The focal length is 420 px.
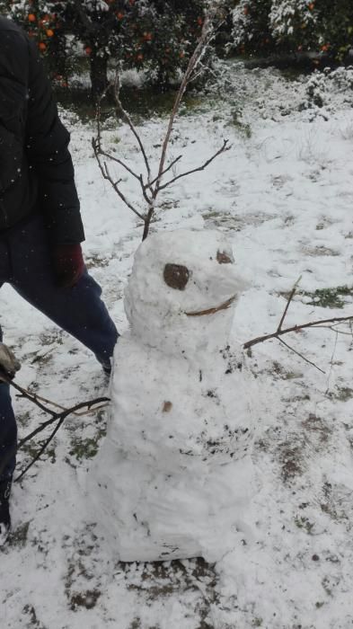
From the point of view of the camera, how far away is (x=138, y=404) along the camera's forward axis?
1.25 meters

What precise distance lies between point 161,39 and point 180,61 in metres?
0.44

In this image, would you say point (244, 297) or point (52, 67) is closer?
point (244, 297)

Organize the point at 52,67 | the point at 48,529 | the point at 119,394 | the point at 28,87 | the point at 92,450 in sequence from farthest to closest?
the point at 52,67 → the point at 92,450 → the point at 48,529 → the point at 28,87 → the point at 119,394

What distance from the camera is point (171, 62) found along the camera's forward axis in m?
6.14

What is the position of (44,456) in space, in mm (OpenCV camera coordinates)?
(-643, 693, 2059)

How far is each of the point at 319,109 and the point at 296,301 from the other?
4031 millimetres

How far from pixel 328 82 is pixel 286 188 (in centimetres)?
306

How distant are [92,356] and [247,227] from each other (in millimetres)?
2054

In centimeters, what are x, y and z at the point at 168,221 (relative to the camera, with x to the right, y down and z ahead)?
(-8, -90, 409)

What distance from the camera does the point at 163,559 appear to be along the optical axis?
1.61 m

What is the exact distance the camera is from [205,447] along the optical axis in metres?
1.27

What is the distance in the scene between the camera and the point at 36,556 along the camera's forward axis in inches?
66.2

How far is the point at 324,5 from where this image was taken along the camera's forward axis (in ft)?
20.0

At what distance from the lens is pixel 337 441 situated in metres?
2.08

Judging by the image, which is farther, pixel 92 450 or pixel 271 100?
pixel 271 100

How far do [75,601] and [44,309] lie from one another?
3.80 feet

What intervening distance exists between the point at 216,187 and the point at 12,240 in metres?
3.37

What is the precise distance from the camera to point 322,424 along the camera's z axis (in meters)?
2.17

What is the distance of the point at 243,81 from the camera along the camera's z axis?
7500 mm

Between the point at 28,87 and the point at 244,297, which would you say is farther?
the point at 244,297

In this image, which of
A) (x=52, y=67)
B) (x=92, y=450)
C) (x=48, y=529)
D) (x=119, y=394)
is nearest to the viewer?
(x=119, y=394)

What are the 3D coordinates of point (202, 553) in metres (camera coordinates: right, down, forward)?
(0.10, 0.90, 1.60)
